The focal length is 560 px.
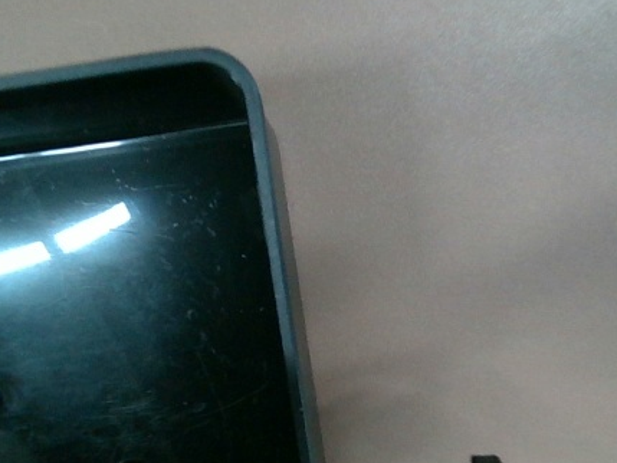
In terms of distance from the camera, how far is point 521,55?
0.23m

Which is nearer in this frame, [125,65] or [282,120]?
[125,65]

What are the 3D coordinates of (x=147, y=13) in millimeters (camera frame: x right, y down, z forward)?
(-65, -89, 237)

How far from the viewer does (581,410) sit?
0.24 m

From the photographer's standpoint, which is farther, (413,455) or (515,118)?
(413,455)

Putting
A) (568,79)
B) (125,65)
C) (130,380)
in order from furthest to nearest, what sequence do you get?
(130,380) > (568,79) > (125,65)

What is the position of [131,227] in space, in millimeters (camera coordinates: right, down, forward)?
(-75, -1, 243)

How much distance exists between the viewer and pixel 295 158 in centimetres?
24.1

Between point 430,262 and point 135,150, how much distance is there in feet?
0.44

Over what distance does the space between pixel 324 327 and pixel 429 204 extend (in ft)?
0.23

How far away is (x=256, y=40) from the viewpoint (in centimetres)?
23.7

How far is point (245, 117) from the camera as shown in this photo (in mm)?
229

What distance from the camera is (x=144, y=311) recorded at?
0.25 metres

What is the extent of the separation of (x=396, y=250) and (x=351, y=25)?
0.316 feet

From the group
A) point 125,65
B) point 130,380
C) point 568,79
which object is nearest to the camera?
point 125,65

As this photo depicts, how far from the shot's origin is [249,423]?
251 millimetres

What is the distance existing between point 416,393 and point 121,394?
0.13m

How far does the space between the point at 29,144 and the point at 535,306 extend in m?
0.23

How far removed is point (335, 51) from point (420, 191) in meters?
0.07

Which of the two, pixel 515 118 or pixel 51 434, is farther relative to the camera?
pixel 51 434

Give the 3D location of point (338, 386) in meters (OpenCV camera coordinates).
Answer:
(0.014, 0.071, 0.252)

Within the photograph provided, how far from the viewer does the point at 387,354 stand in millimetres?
249

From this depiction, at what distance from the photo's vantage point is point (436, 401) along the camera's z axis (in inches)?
9.84
